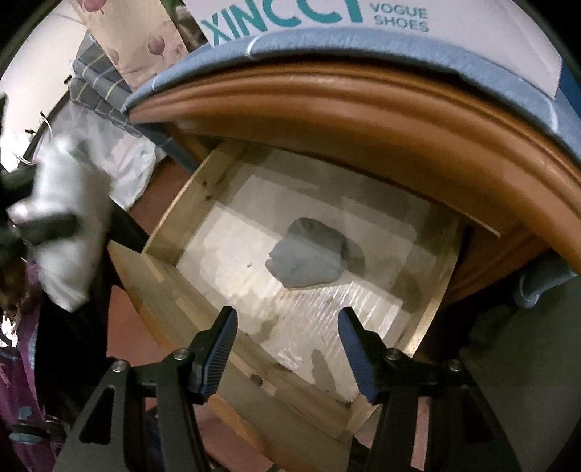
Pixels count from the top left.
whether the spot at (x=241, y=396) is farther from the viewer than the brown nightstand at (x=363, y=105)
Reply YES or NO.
YES

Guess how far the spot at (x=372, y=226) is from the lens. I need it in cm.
29.1 centimetres

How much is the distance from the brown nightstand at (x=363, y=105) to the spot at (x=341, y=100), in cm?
0.9 centimetres

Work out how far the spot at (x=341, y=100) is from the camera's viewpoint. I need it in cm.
7.1 centimetres

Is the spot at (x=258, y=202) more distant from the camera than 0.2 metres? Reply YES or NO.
YES

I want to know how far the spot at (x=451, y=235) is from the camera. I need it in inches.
7.4 inches

